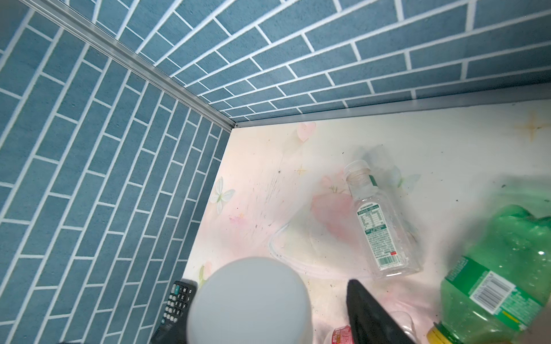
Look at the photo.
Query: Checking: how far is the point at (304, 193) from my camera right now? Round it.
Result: 41 cm
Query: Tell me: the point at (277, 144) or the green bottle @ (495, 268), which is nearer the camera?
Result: The green bottle @ (495, 268)
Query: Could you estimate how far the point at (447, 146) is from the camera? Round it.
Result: 28 cm
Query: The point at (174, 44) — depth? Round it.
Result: 40 cm
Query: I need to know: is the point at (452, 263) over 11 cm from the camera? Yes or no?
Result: Yes
